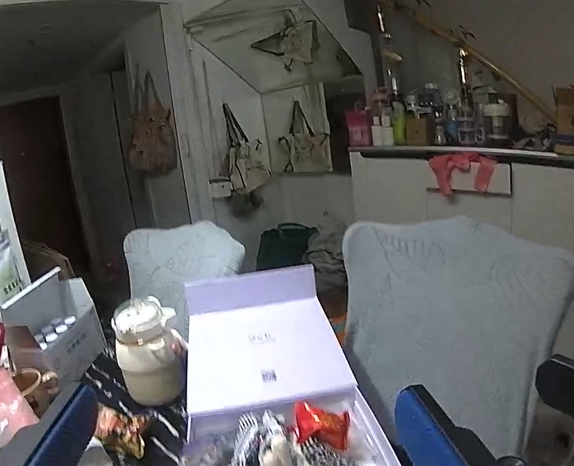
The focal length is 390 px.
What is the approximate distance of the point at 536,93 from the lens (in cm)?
149.3

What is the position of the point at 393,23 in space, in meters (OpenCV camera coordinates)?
(0.609, -1.160, 1.866)

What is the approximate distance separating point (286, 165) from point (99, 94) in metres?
1.857

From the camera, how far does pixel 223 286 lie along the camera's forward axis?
64.4 cm

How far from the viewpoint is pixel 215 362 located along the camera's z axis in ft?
1.730

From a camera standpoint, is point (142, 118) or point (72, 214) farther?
point (72, 214)

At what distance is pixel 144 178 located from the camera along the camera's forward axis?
2564 mm

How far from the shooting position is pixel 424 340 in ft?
2.111

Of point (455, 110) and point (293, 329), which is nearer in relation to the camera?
point (293, 329)

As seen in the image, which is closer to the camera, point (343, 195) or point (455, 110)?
point (455, 110)

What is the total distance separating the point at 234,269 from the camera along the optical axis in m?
0.654

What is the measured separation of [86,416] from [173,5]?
7.392 feet

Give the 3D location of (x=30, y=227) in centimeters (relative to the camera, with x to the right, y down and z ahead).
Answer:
(-246.8, -11.2, 317.9)

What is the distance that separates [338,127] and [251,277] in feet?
7.666

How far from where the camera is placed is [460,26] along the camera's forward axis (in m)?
1.634

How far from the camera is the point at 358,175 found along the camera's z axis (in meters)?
1.857

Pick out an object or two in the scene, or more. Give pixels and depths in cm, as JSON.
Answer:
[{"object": "pale padded chair", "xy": [466, 304], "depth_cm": 61.3}, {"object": "cream teapot", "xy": [149, 354], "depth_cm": 51.3}]

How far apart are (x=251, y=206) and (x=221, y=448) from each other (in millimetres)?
2065
